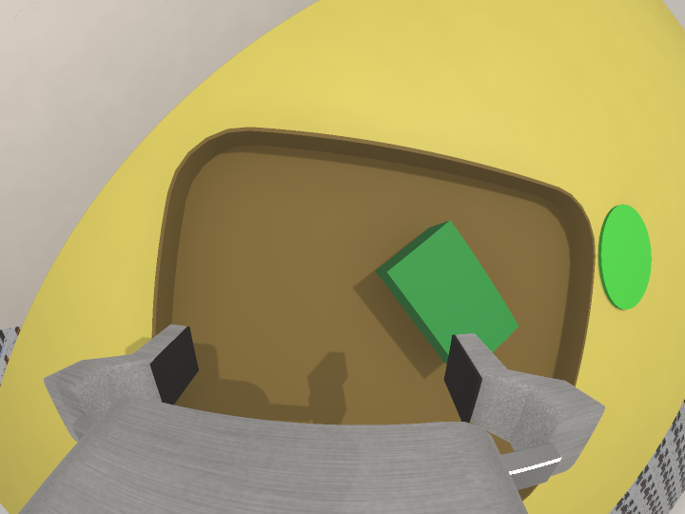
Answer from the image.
Looking at the block seen at (447,290) and the surface at (243,327), the camera sits closer to the block seen at (447,290).
Looking at the coaster seen at (624,257) and the surface at (42,149), the camera sits closer to the coaster seen at (624,257).
Looking at the tray seen at (314,287) and the surface at (104,47), the camera sits closer to the tray seen at (314,287).
The camera sees the surface at (282,147) at a depth of 18 cm.
The straight-line distance between the surface at (254,281) and the block seen at (447,290) is 11 cm.
